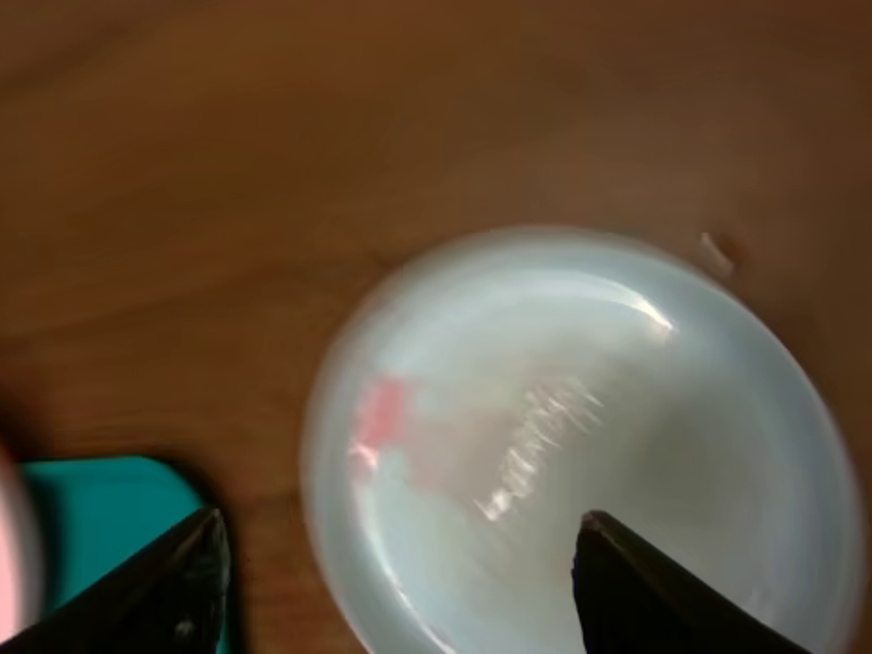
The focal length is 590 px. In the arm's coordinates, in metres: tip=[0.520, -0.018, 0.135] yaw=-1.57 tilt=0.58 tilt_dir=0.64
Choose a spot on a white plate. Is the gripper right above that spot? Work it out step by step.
White plate: at (554, 384)
Going straight down, the gripper lands at: (533, 426)
Offset right in the image ≈ 0.008 m
Offset up in the image ≈ 0.016 m
Image right, in the arm's axes = (cos(yaw), sin(yaw)) = (cos(-1.57), sin(-1.57)) = (0.001, -1.000)
Image up, in the arm's axes = (-sin(yaw), cos(yaw)) = (1.000, 0.001)
Move = offset right · image right + offset up · image up = 0.008 · (0.001, -1.000) + 0.016 · (1.000, 0.001) = (0.016, -0.008) m
New position = tip + move = (0.520, -0.018) + (0.016, -0.008) = (0.536, -0.026) m
Length of the move = √(0.016² + (-0.008)²) = 0.018 m
Lined up (within 0.02 m)? 0.018 < 0.02, so yes
